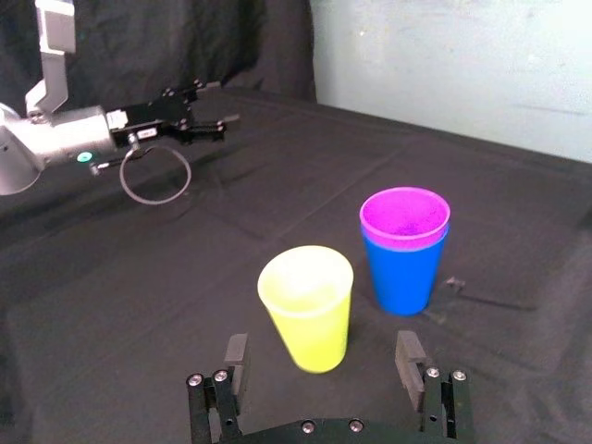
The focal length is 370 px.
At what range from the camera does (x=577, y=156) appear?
0.682 m

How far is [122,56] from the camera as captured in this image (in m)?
0.775

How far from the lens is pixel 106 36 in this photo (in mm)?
746

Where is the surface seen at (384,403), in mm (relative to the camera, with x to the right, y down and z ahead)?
(59, 123, 253)

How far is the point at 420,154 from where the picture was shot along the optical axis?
0.518 m

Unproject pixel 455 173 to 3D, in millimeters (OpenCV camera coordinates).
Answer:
(201, -70, 468)

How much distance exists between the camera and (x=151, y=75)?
82.1cm

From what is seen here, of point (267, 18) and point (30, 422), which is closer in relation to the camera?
point (30, 422)

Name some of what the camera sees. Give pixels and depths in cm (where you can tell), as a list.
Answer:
- blue cup [402, 278]: 27.3 cm
- yellow-green cup [305, 308]
- purple cup [404, 215]: 30.4 cm

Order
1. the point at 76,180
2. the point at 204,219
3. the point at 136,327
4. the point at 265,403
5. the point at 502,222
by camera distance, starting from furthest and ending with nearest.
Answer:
the point at 76,180, the point at 204,219, the point at 502,222, the point at 136,327, the point at 265,403

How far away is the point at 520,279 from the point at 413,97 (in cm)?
67.4

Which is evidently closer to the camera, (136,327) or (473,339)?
(473,339)

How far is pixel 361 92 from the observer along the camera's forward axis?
998 mm

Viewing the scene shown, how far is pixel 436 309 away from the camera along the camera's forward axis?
1.009 feet

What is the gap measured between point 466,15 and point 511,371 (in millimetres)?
705

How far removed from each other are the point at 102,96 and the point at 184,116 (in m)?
0.481

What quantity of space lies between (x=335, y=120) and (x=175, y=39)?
43.8 centimetres

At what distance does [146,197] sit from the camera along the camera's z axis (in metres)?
0.539
